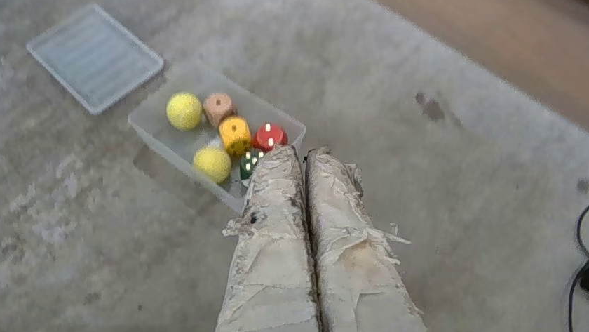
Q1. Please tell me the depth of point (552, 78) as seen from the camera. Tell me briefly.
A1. Point (552, 78) lies at roughly 0.921m from the camera.

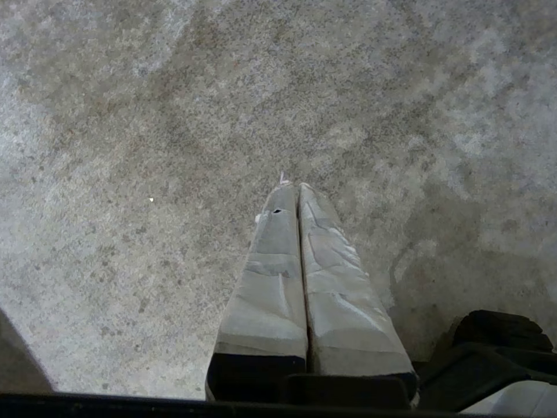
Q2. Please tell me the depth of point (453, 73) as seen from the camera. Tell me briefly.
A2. Point (453, 73) lies at roughly 0.544m from the camera.

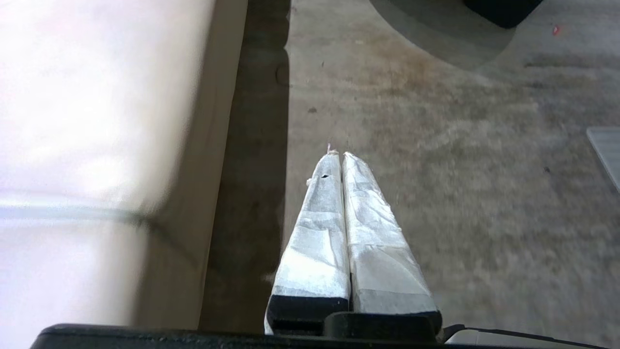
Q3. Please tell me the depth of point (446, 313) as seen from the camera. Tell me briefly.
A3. Point (446, 313) lies at roughly 0.661m from the camera.

